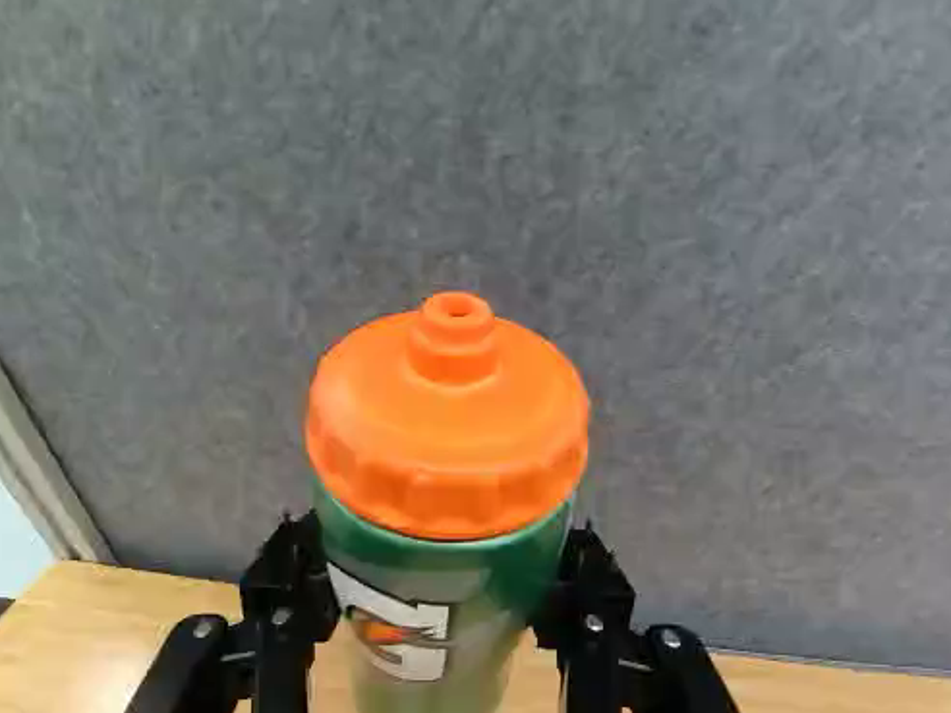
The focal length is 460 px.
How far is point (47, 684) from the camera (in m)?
0.337
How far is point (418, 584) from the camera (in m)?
0.105
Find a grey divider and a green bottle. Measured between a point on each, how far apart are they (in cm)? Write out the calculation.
Grey divider: at (737, 165), depth ≈ 20.2 cm
Green bottle: at (449, 416), depth ≈ 9.4 cm
Difference in the image plane ≈ 17.3 cm
Depth difference = 20.2 − 9.4 = 10.8 cm
Distance = √(difference in the image plane² + depth difference²) = √(17.3² + 10.8²) = 20.4 cm
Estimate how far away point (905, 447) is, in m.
0.274
